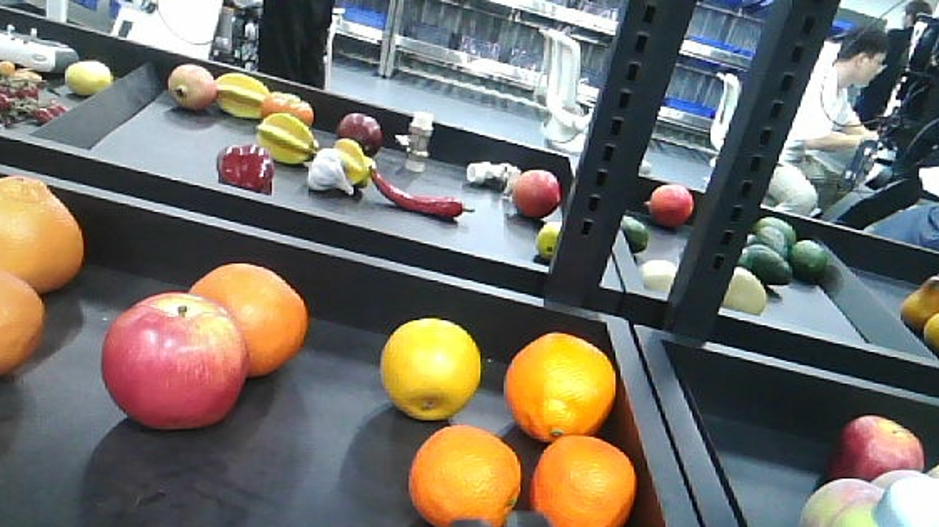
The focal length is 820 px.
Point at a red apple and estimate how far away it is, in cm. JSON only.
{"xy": [174, 351], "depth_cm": 54.4}
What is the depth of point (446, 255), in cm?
89.8
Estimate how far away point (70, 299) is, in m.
0.723
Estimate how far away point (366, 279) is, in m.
0.800
